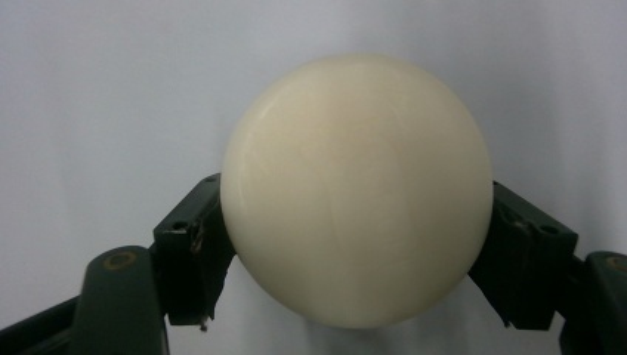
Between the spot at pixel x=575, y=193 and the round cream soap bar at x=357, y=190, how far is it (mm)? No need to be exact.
94 millimeters.
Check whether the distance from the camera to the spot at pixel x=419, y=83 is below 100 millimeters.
Yes.
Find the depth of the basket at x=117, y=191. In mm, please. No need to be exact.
I don't see the basket anywhere in the frame.
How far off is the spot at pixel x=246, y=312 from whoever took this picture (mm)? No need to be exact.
116 millimeters.
